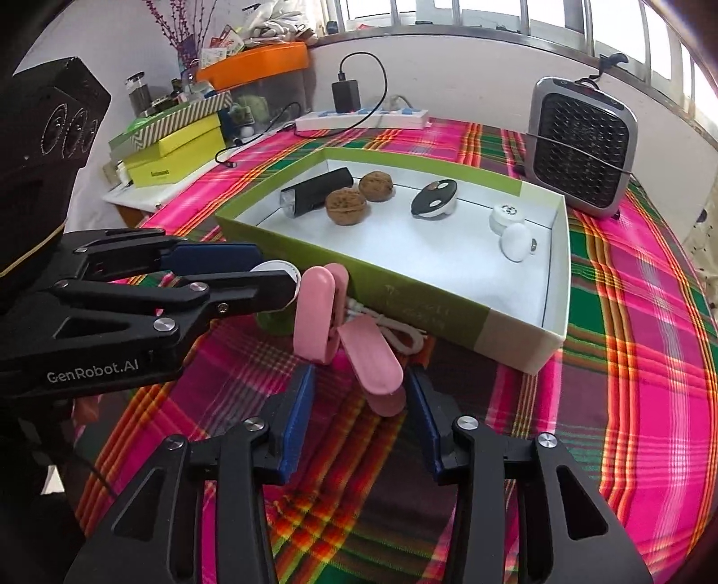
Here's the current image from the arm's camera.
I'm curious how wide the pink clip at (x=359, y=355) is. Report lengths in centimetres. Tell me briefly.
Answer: Roughly 2 centimeters.
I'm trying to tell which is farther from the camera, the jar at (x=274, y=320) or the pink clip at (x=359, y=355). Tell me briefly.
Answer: My answer is the jar.
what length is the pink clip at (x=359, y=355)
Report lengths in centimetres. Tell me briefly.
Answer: 5 centimeters.
